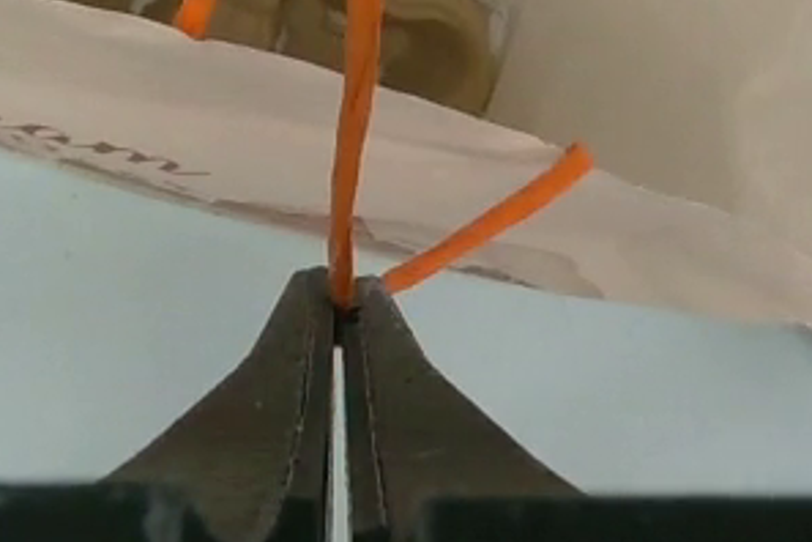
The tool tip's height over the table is 294 mm.
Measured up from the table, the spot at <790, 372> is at 0 mm.
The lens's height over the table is 436 mm.
